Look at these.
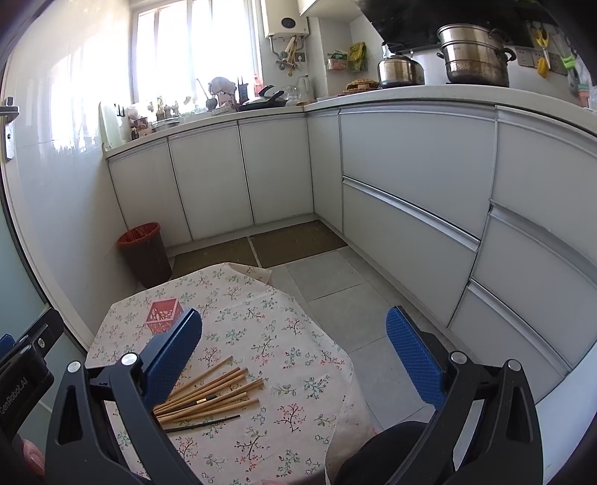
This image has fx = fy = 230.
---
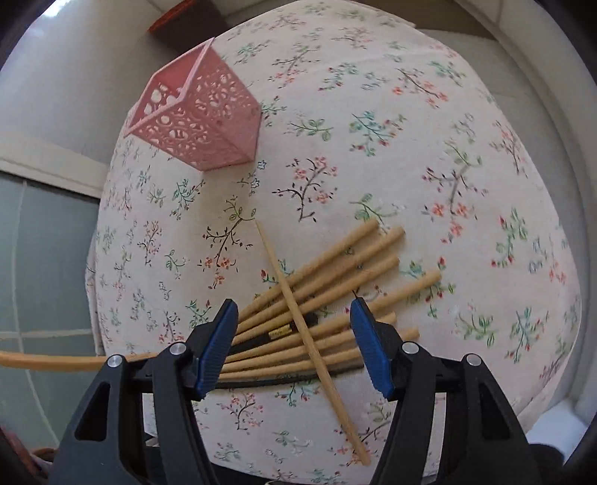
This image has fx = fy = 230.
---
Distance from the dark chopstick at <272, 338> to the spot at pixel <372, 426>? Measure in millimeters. 120 mm
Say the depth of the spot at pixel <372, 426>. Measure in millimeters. 141 mm
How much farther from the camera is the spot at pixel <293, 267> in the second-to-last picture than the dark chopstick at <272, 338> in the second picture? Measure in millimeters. 964 mm
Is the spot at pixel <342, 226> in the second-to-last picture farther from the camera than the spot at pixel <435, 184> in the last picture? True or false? true
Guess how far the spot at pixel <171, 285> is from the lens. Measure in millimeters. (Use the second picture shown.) 229 mm
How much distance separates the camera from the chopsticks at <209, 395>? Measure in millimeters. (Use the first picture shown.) 348 mm
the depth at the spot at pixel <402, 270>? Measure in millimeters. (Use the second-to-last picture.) 795 mm
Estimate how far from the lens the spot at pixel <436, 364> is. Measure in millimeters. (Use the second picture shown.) 67 mm
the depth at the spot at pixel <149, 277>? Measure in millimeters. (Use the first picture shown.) 1052 mm
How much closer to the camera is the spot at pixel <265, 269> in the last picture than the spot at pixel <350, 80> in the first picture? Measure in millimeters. 1143 mm
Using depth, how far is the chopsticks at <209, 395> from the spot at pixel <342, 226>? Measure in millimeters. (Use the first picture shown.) 1012 mm
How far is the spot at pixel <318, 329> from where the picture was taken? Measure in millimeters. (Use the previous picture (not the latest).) 514 mm
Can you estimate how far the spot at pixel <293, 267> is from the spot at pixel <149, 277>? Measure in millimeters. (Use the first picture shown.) 784 mm
